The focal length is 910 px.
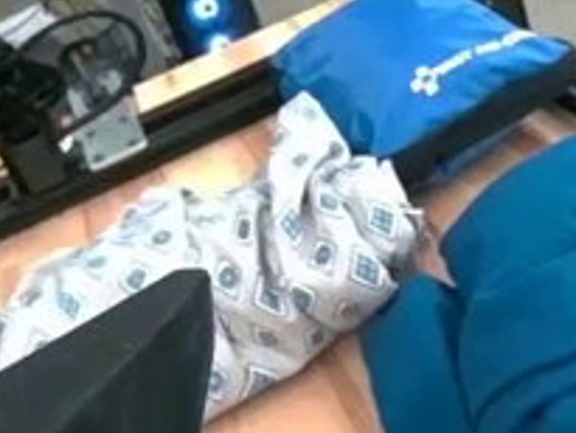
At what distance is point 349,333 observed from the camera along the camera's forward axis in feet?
1.76

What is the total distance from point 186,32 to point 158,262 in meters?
2.11

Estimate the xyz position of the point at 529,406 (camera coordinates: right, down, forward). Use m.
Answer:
(0.097, 0.075, 0.359)

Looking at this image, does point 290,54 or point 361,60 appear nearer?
point 361,60

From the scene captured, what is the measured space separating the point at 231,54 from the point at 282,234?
0.43 meters

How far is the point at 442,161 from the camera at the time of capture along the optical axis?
0.59 meters

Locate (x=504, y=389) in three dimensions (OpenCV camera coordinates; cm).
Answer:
(9.1, 7.2, 37.6)

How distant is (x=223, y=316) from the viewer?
0.50 meters

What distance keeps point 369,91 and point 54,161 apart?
0.938ft

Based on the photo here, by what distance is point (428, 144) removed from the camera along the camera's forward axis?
0.58 meters

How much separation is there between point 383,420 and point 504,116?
234 mm

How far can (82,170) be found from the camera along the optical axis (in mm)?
777

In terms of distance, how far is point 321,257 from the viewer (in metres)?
0.49

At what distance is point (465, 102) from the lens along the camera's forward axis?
577 mm

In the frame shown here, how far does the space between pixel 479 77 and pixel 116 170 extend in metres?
0.33

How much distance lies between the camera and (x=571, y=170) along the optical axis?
0.46 metres

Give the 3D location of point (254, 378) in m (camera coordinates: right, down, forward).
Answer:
(-0.016, 0.087, 0.508)

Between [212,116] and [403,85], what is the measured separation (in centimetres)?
24.5

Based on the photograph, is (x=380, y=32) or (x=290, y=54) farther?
(x=290, y=54)

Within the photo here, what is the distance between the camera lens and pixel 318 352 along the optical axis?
0.52 m
